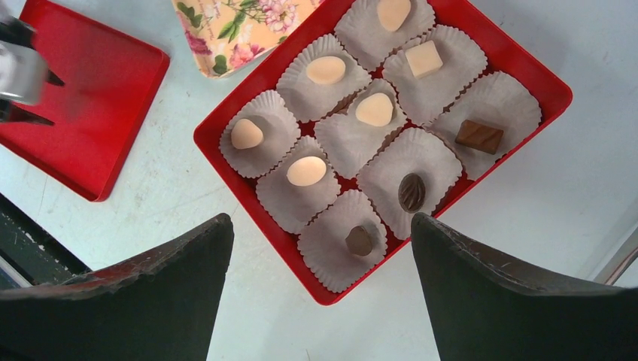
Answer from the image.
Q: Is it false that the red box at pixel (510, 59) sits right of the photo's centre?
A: No.
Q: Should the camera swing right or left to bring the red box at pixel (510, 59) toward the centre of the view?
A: Right.
